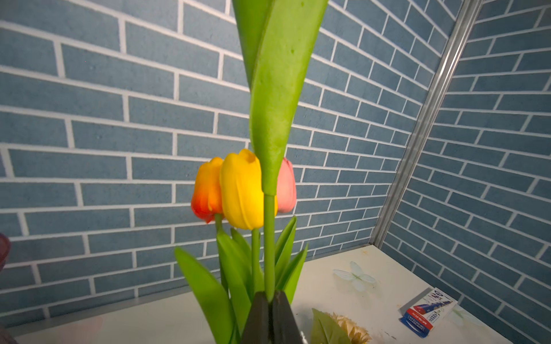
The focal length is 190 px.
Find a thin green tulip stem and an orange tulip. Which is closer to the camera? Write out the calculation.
Thin green tulip stem: at (268, 198), depth ≈ 7.7 cm
Orange tulip: at (207, 192), depth ≈ 12.2 cm
Compare the depths: 7.7 < 12.2
Closer to the camera: thin green tulip stem
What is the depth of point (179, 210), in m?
0.354
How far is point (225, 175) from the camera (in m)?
0.107
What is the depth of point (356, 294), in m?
0.467
